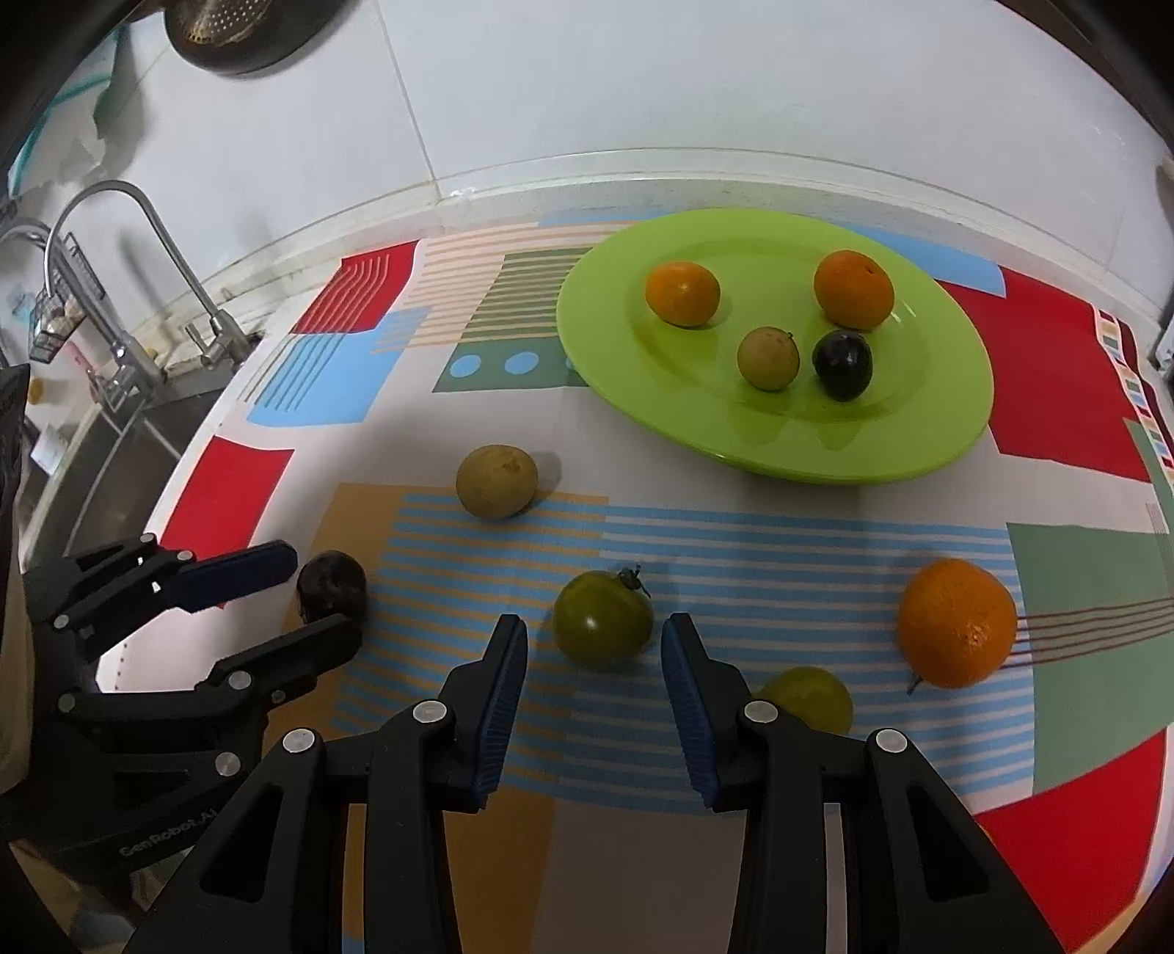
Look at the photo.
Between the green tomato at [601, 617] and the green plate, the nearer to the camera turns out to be the green tomato.
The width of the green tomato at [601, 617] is 1.1 inches.
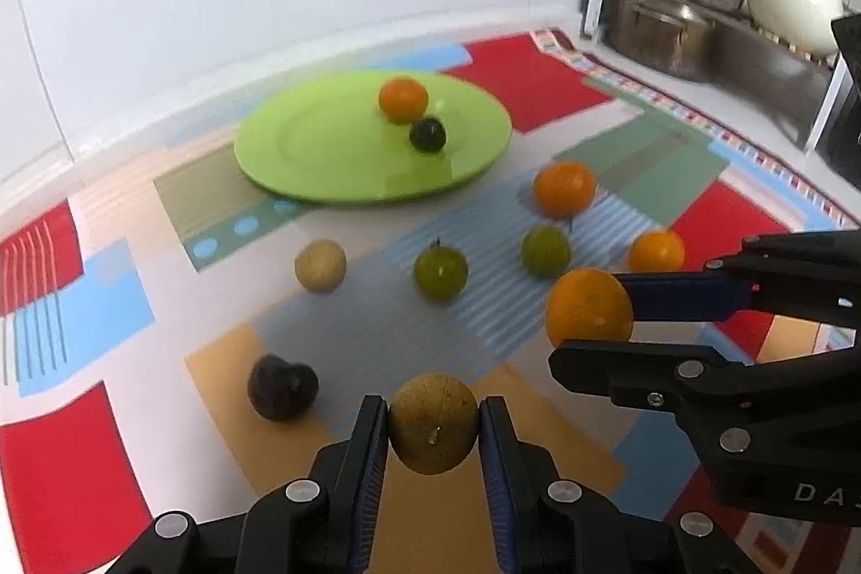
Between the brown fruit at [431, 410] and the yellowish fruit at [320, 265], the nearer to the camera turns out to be the brown fruit.
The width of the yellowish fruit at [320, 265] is 1.1 inches.
